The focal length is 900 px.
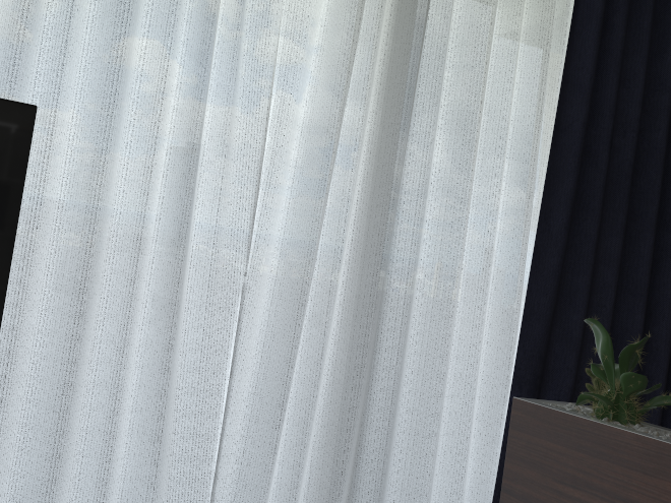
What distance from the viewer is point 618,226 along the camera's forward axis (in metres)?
2.97

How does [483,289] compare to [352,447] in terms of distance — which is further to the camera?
[483,289]

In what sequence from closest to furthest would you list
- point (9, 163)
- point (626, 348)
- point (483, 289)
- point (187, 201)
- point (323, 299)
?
point (9, 163) → point (626, 348) → point (187, 201) → point (323, 299) → point (483, 289)

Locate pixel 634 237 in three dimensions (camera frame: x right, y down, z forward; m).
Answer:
(0.98, -0.05, 3.04)

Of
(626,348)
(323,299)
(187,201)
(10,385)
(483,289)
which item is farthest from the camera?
(483,289)

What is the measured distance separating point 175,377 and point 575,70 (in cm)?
158

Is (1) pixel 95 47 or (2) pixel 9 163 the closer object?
(2) pixel 9 163

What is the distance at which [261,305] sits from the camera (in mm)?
2512

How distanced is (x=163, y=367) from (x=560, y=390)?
1.30m

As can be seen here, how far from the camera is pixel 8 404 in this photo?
2168 millimetres

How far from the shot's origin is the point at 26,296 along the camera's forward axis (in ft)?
7.14

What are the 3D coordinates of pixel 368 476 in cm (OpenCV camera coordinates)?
(9, 65, 266)

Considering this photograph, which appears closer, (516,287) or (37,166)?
(37,166)

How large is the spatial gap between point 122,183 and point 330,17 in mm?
777

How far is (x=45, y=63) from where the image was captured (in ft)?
7.21

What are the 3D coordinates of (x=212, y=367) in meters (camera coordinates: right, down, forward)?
(-0.33, 0.31, 2.42)

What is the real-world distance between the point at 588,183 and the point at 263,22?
3.91 feet

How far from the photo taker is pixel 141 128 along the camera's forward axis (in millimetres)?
2319

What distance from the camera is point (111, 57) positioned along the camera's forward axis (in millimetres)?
2221

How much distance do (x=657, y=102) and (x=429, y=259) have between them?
38.5 inches

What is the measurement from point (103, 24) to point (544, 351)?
5.38ft

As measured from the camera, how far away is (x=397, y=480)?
8.99 feet

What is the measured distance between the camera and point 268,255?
2.50 m
